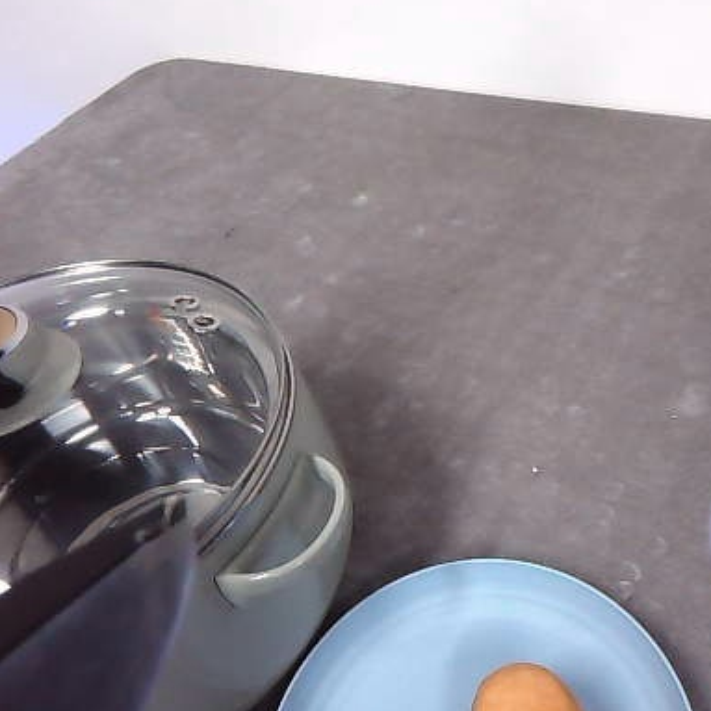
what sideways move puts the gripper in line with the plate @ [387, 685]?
Left 3.5 cm
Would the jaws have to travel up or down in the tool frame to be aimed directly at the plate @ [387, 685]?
Down
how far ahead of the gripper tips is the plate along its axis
About 22.5 cm
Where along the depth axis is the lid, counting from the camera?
About 49.0 cm
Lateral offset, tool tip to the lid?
Left 16.5 cm
